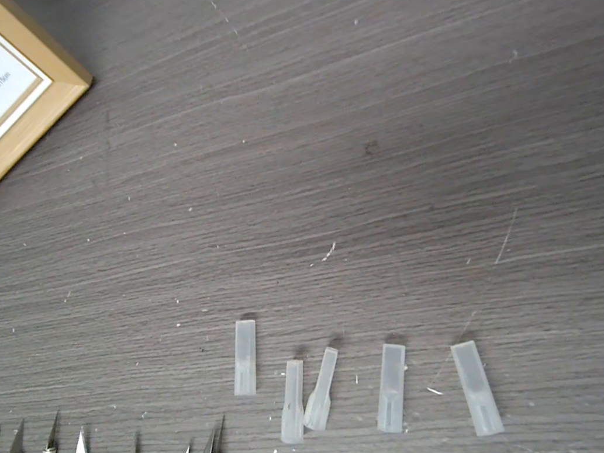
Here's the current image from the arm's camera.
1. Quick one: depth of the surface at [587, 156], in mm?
193mm
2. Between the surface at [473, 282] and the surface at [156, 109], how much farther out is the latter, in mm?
102mm
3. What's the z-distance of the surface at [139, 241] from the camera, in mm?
285mm
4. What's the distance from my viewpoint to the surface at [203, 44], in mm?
297mm
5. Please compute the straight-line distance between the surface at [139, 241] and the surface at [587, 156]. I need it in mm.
277mm
